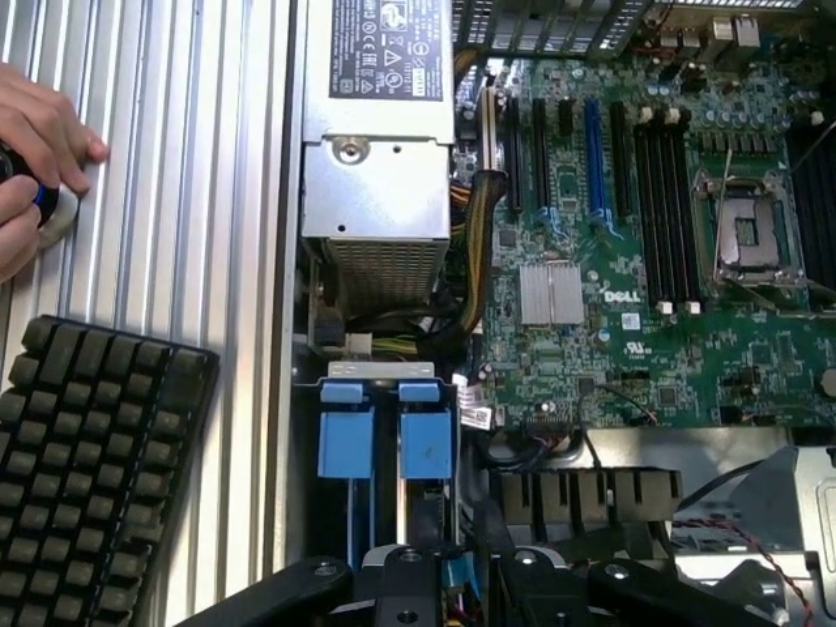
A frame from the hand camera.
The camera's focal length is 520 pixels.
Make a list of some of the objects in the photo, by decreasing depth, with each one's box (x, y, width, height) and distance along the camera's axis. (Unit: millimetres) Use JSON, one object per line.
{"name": "silver heatsink", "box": [519, 264, 66, 63], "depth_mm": 355}
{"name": "green motherboard", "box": [481, 57, 355, 371], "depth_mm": 352}
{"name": "black keyboard", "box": [0, 317, 218, 310], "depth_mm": 320}
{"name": "silver power supply", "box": [302, 0, 153, 315], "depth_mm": 221}

